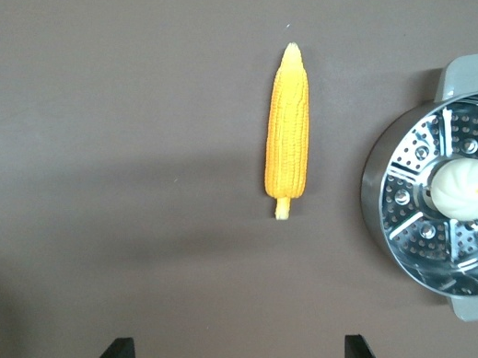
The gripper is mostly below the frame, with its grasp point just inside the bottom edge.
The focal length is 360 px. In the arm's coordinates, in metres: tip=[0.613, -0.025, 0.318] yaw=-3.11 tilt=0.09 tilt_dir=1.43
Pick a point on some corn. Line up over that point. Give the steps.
Corn: pixel (287, 137)
Going straight down, the gripper lands at: (257, 209)
Gap right in the picture ≈ 0.037 m
Gap up in the picture ≈ 0.093 m
Picture right, in the arm's axes = (cos(yaw), sin(yaw)) = (cos(-3.11), sin(-3.11)) = (-1.000, -0.032)
Picture up, in the arm's axes = (-sin(yaw), cos(yaw)) = (0.032, -1.000)
Move = gap right · picture right + gap up · picture up = 0.037 · (-1.000, -0.032) + 0.093 · (0.032, -1.000) = (-0.034, -0.094) m
Goal = tip + move = (0.613, -0.025) + (-0.034, -0.094) = (0.579, -0.119) m
Length of the move = √((-0.034)² + (-0.094)²) = 0.100 m
Already lined up (within 0.02 m)? 0.100 ≥ 0.02, so no
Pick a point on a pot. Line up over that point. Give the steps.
Pot: pixel (472, 259)
Going straight down, the gripper lands at: (257, 209)
Gap right in the picture ≈ 0.294 m
Gap up in the picture ≈ -0.071 m
Picture right, in the arm's axes = (cos(yaw), sin(yaw)) = (cos(-3.11), sin(-3.11)) = (-1.000, -0.032)
Picture up, in the arm's axes = (-sin(yaw), cos(yaw)) = (0.032, -1.000)
Move = gap right · picture right + gap up · picture up = 0.294 · (-1.000, -0.032) + (-0.071) · (0.032, -1.000) = (-0.296, 0.062) m
Goal = tip + move = (0.613, -0.025) + (-0.296, 0.062) = (0.317, 0.037) m
Length of the move = √((-0.296)² + 0.062²) = 0.302 m
Already lined up (within 0.02 m)? 0.302 ≥ 0.02, so no
